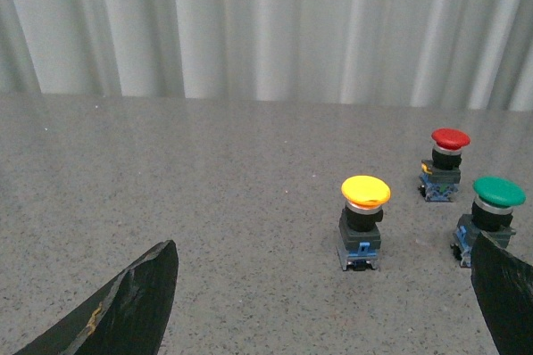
Operator: In which horizontal direction in the image should the gripper be moved to line up with the red button at (451, 139)?
a. right
b. left
Robot: a. right
Operator: From the camera's view, does the gripper sit left or right of the green button at (501, 193)?
a. left
b. right
Robot: a. left
Operator: Which side should the gripper move toward to decrease its distance from the yellow button at (366, 191)?
a. right
b. left
Robot: a. right
Operator: Toward the green button at (501, 193) in the image: is the red button at (451, 139) moved up or down?
a. down
b. up
Robot: a. down
